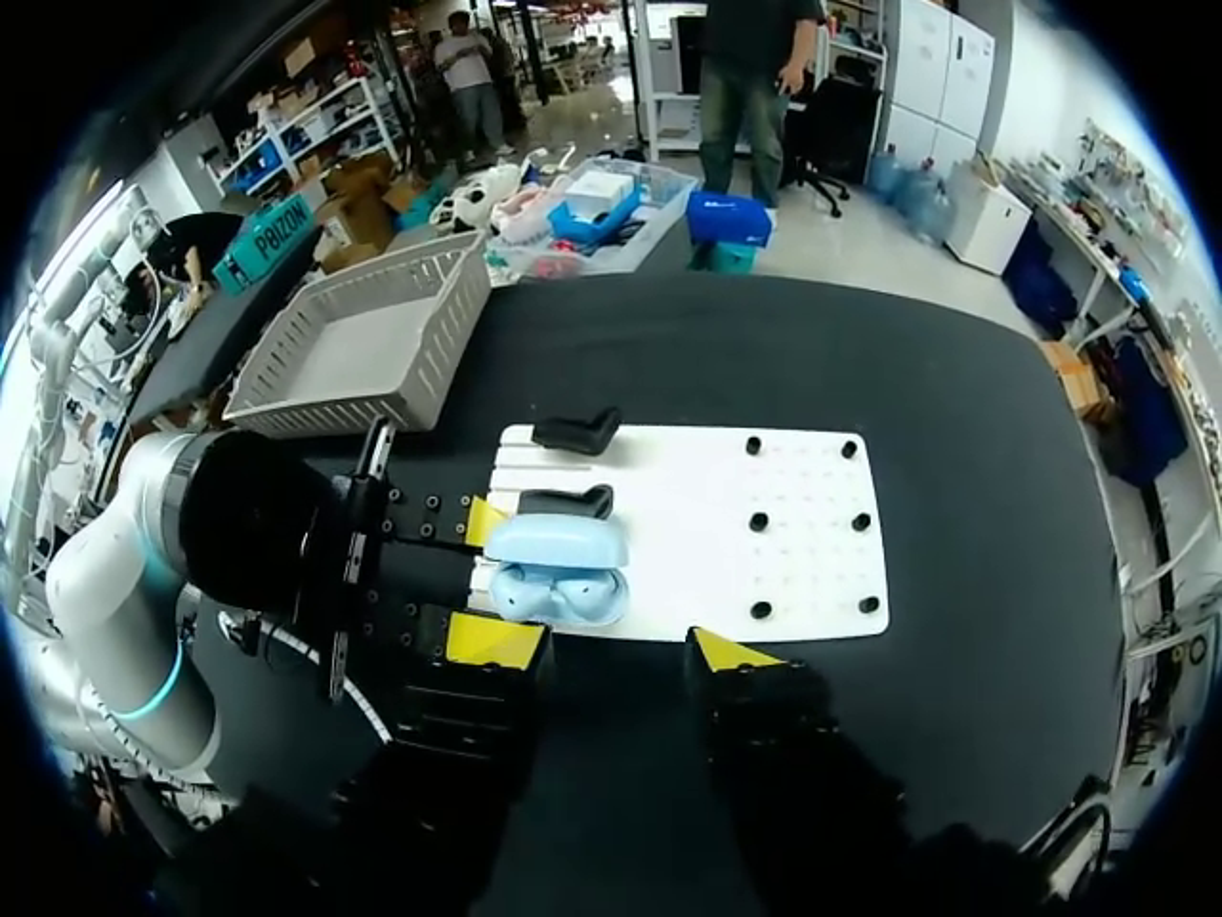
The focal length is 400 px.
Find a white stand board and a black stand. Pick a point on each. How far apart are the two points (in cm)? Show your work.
White stand board: at (802, 488), depth ≈ 27.6 cm
Black stand: at (577, 430), depth ≈ 28.5 cm
Offset in the image plane ≈ 17.0 cm
Depth offset = 28.5 − 27.6 = 0.9 cm
Straight-line distance = √(offset in the image plane² + depth offset²) = √(17.0² + 0.9²) = 17.0 cm
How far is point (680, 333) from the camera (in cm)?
36.8
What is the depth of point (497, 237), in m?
0.813
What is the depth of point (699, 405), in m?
0.327
